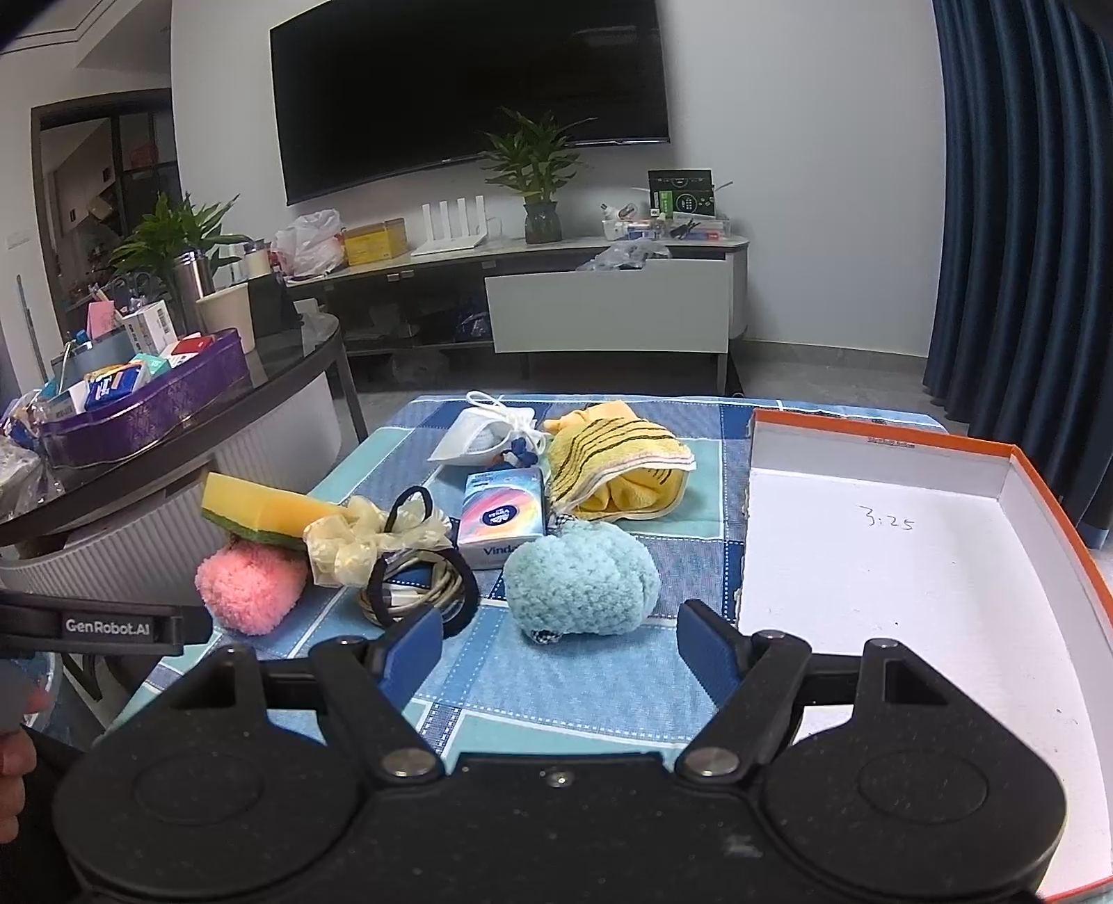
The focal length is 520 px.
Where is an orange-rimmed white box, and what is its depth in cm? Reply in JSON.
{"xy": [933, 541], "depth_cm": 27.1}
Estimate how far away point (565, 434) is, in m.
0.340
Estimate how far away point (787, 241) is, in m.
1.342
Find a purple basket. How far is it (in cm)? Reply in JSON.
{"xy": [117, 431], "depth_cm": 36.3}
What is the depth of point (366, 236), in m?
1.435
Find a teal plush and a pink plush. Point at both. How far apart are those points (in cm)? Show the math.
Teal plush: at (589, 578), depth ≈ 22.6 cm
Pink plush: at (249, 585), depth ≈ 24.4 cm
Difference across the image ≈ 18.3 cm
Depth difference = 24.4 − 22.6 = 1.8 cm
Straight-line distance = √(difference across the image² + depth difference²) = √(18.3² + 1.8²) = 18.4 cm
